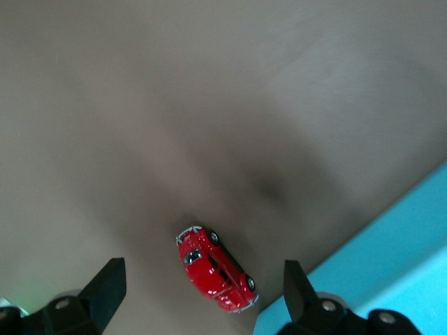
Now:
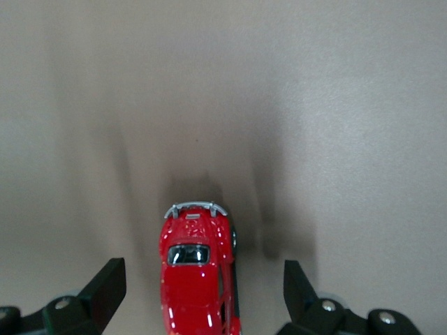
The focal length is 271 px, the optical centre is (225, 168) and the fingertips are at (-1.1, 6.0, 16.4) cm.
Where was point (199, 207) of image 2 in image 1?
[188, 232]
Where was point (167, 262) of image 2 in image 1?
[187, 263]
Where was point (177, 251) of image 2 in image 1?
[189, 257]
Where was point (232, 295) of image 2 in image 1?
[226, 262]
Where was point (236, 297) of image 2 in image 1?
[233, 260]
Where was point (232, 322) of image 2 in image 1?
[237, 276]
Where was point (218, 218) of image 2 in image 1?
[198, 232]
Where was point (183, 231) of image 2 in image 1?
[184, 247]
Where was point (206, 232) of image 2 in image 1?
[195, 242]
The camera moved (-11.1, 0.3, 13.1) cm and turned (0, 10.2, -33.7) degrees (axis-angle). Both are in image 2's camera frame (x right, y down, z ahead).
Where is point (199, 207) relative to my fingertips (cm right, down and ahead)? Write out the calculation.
In image 1: (188, 232)
Lens distortion: small
Corrected for the turn = (188, 232) rotated by (0, -10.2, 33.7) degrees = (108, 188)
Parallax in x = 108 - 199 = -91 px
Pixels from centre = 108 - 225 = -117 px
Depth = (focal length * move right - pixels from centre * move ahead) / parallax = (271 * (-11.1) - (-117) * 13.1) / (-91) = (-3008.1 - (-1532.7)) / (-91) = -1475.4 / (-91) = 16.2 cm
Right of the camera = (x - centre x) * depth / focal length = (199 - 225) * 16.2 / 271 = -1.6 cm
Down from the camera = (y - centre y) * depth / focal length = (207 - 168) * 16.2 / 271 = 2.3 cm
From the fingertips = (right, down, depth) - fingertips = (-1.6, 2.3, 16.2) - (-1.1, 6.0, 16.4) = (-0.5, -3.7, -0.2) cm
Between the fingers? no
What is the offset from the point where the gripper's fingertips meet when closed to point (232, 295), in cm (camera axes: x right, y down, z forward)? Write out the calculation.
In image 1: (226, 262)
Lens distortion: small
Corrected for the turn = (226, 262) rotated by (0, -10.2, 33.7) degrees = (125, 235)
Parallax in x = 125 - 232 = -107 px
Pixels from centre = 125 - 225 = -100 px
Depth = (focal length * move right - pixels from centre * move ahead) / parallax = (271 * (-11.1) - (-100) * 13.1) / (-107) = (-3008.1 - (-1310)) / (-107) = -1698.1 / (-107) = 15.9 cm
Right of the camera = (x - centre x) * depth / focal length = (232 - 225) * 15.9 / 271 = 0.4 cm
Down from the camera = (y - centre y) * depth / focal length = (295 - 168) * 15.9 / 271 = 7.5 cm
From the fingertips = (right, down, depth) - fingertips = (0.4, 7.5, 15.9) - (-1.1, 6.0, 16.4) = (1.5, 1.5, -0.5) cm
Between the fingers? maybe
